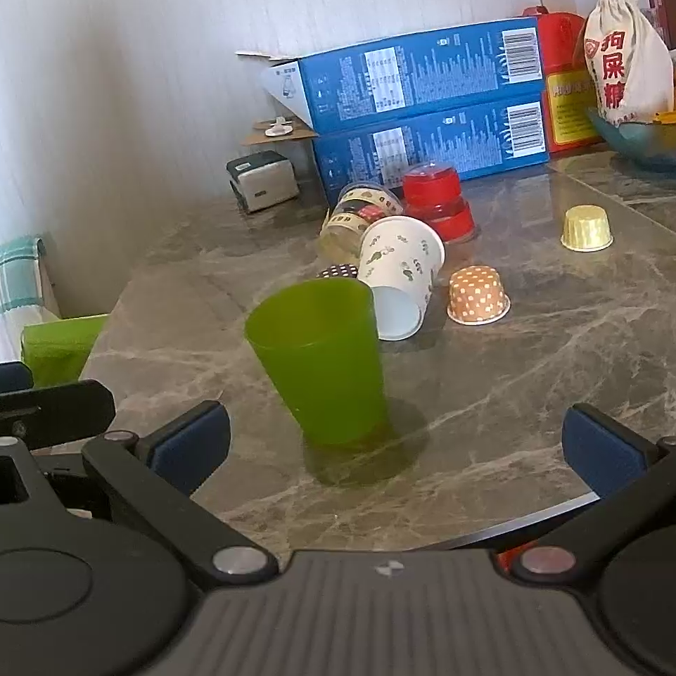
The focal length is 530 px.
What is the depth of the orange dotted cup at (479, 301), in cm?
42.0
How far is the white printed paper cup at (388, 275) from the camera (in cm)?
39.2
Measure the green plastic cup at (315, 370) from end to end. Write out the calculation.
Real size ≈ 9.9 cm
Endpoints: (304, 282), (325, 444)
Apparent size = √((325 - 304)² + (444 - 282)²) = 163 px
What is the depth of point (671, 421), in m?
0.262
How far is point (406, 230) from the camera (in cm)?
41.2
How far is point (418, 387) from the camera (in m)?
0.342
